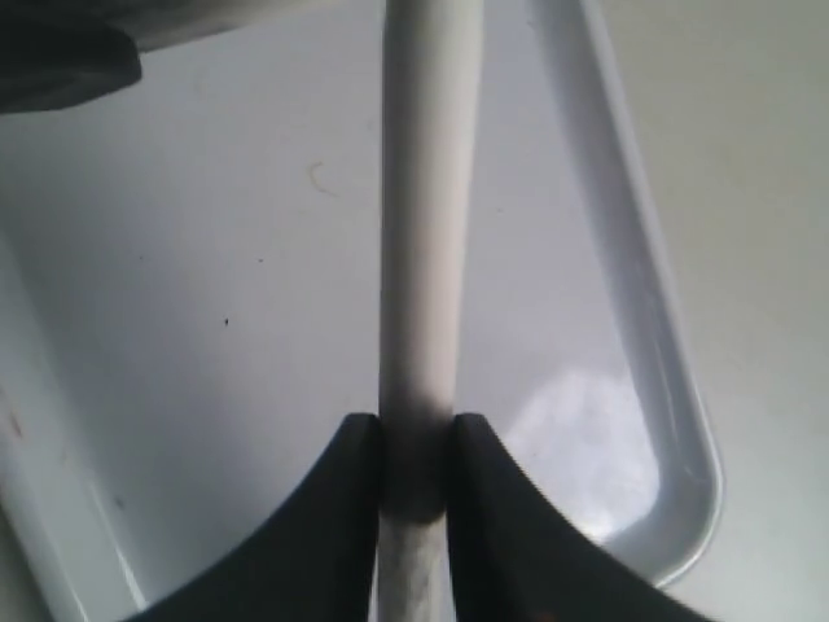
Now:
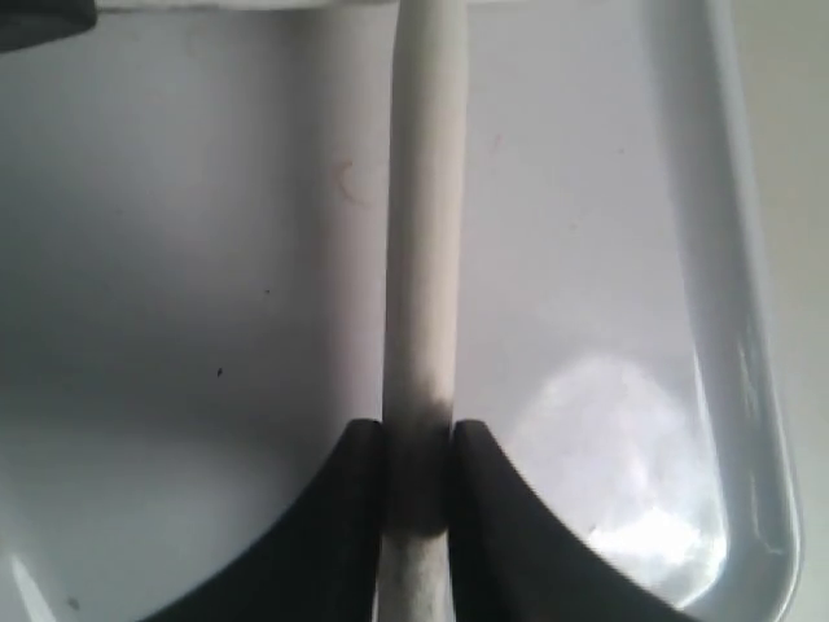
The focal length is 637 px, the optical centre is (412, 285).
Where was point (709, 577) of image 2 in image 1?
[644, 503]
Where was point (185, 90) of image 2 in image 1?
[199, 115]
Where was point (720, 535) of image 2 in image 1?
[651, 467]
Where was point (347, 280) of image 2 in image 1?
[325, 255]
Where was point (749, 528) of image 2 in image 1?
[676, 461]
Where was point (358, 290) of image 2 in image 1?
[334, 263]
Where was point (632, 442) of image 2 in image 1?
[567, 386]
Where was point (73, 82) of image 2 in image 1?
[118, 112]
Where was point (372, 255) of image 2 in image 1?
[344, 235]
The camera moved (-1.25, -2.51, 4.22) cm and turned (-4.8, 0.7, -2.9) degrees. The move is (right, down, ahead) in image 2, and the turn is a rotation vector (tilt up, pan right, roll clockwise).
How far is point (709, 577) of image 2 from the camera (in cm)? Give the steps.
Same point in image 1: (644, 503)
Lens distortion: small
Without the rotation = (644, 503) rotated by (4.8, -0.7, 2.9) degrees = (620, 455)
Shift in y = 455 - 577 = -122 px
Pixels from centre = 455 - 285 = 170 px
Depth = (focal length * move down - pixels from centre * move ahead) / shift = (637 * (-2.51) - 170 * 4.22) / (-122) = (-1598.87 - 717.4) / (-122) = -2316.27 / (-122) = 19.0 cm
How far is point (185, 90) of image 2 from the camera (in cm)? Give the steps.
Same point in image 1: (199, 115)
Lens distortion: small
Without the rotation = (199, 115) rotated by (4.8, -0.7, 2.9) degrees = (195, 44)
Shift in y = 44 - 90 = -46 px
Pixels from centre = 44 - 285 = -241 px
Depth = (focal length * move down - pixels from centre * move ahead) / shift = (637 * (-2.51) - (-241) * 4.22) / (-46) = (-1598.87 - (-1017.02)) / (-46) = -581.85 / (-46) = 12.6 cm
